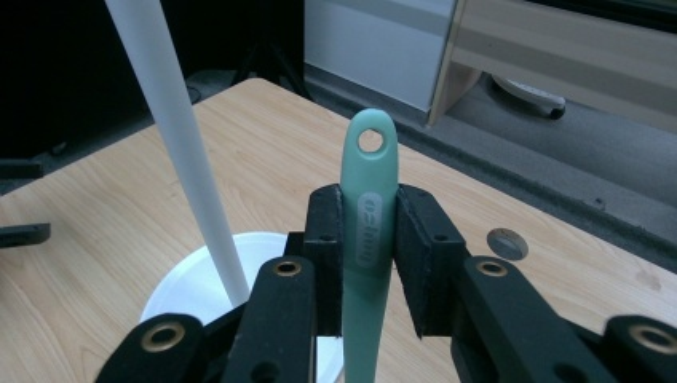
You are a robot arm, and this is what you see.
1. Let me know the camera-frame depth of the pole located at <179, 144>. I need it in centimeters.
around 17.8 centimeters
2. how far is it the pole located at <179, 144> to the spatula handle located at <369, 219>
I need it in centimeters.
around 12.3 centimeters
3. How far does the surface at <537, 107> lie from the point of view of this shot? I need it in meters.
around 1.807 meters
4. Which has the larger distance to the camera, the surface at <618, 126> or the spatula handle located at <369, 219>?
the surface at <618, 126>
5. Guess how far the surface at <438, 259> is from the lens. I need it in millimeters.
around 74 millimeters
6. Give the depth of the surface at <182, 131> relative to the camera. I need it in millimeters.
around 174 millimeters
